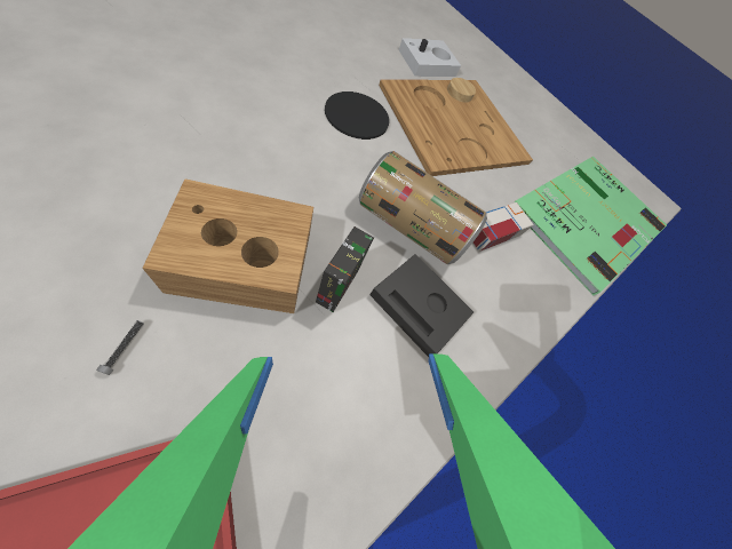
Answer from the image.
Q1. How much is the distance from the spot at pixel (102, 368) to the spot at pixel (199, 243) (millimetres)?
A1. 111

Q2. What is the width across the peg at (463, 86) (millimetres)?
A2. 43

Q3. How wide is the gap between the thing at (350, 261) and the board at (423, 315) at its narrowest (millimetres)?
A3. 22

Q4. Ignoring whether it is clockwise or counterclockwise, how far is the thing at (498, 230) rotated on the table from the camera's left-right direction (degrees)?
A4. 27

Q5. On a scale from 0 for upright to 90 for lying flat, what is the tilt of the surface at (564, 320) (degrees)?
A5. 90

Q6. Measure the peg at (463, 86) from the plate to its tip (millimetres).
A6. 11

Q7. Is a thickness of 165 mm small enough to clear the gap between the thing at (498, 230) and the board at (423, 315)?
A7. No.

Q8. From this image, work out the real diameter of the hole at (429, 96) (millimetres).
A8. 52

